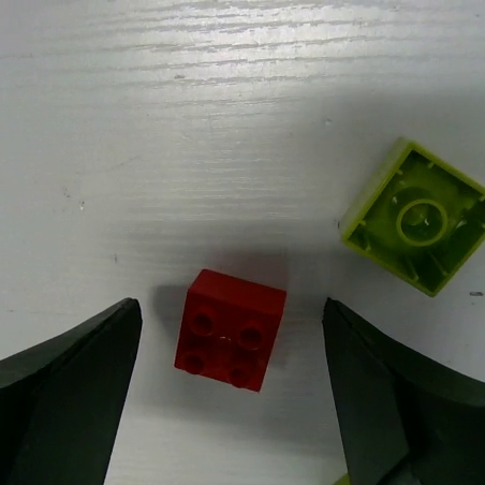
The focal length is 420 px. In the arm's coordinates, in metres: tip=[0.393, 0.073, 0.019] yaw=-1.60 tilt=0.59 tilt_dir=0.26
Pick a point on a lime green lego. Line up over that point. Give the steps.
Lime green lego: at (424, 215)
Spot straight below the gripper: (231, 310)
Offset right in the picture ≈ 0.058 m
Offset up in the picture ≈ 0.040 m
Picture right, in the arm's axes = (cos(yaw), sin(yaw)) = (cos(-1.60), sin(-1.60)) = (-0.029, -1.000)
Picture up, in the arm's axes = (-sin(yaw), cos(yaw)) = (1.000, -0.029)
Move = offset right × picture right + offset up × picture up = 0.058 × (-0.029, -1.000) + 0.040 × (1.000, -0.029) = (0.038, -0.059) m
Target = tip + move = (0.393, 0.073) + (0.038, -0.059) = (0.431, 0.014) m
Length of the move = √(0.038² + (-0.059)²) = 0.070 m
Lined up to begin with (within 0.02 m)? 0.070 ≥ 0.02, so no
